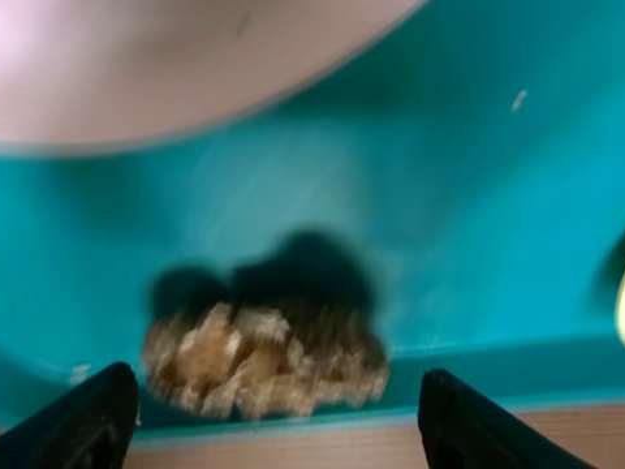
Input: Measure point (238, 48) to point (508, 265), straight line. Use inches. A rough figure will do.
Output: 4 in.
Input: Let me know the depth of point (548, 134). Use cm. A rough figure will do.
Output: 10 cm.
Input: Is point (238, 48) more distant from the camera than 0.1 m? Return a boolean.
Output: False
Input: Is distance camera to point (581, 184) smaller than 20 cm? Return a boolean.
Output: True
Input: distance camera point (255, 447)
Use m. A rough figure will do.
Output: 0.18 m.
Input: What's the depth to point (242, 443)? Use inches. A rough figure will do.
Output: 7 in.
